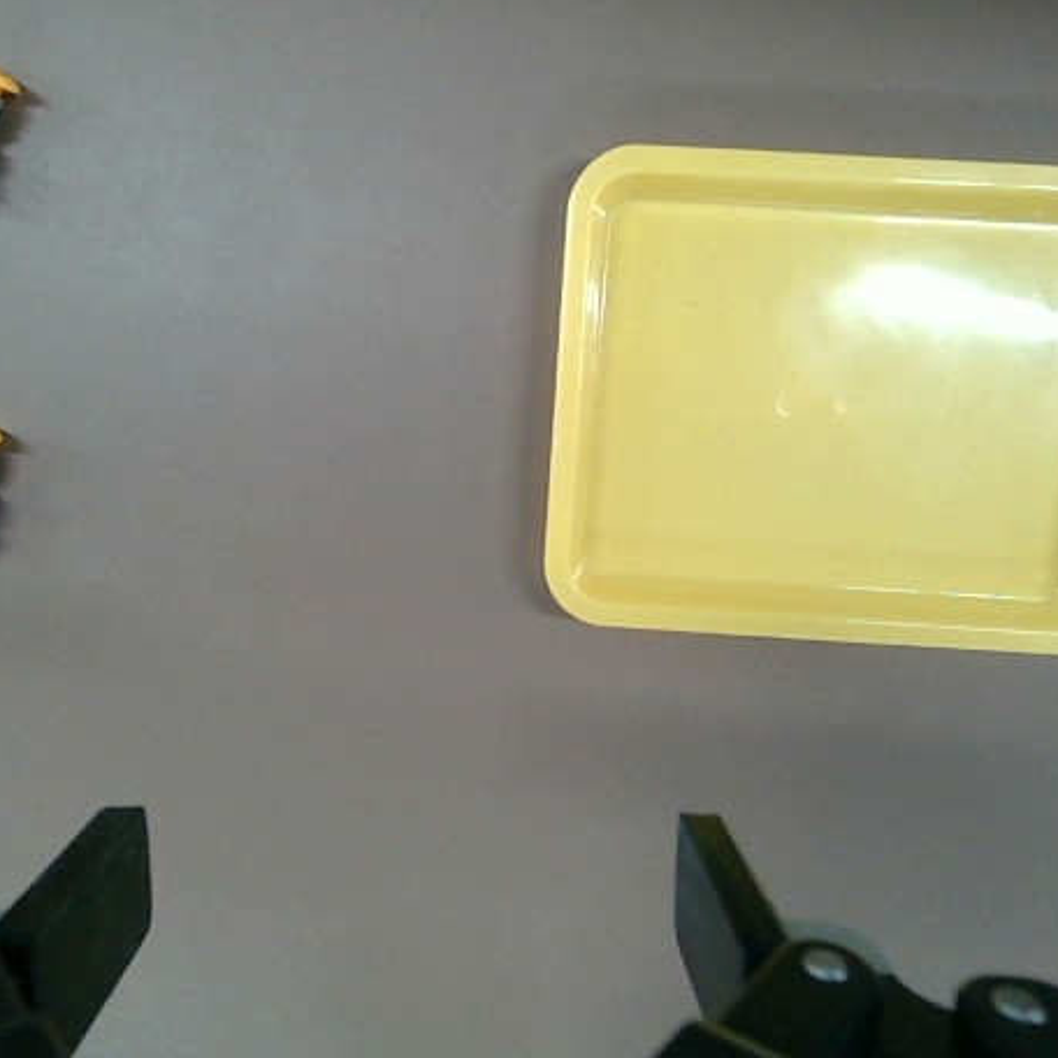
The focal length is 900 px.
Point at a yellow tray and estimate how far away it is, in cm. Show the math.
Location: (864, 386)
Edge pixels: (856, 638), (886, 159)
Apparent size = sqrt((886 - 856)**2 + (638 - 159)**2) = 480 px
Real size ~ 26.4 cm
Distance = focal length * real size / apparent size = 900 * 26.4 / 480 = 49.5 cm
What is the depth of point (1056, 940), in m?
0.562
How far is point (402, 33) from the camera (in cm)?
49.9
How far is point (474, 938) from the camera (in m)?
0.581
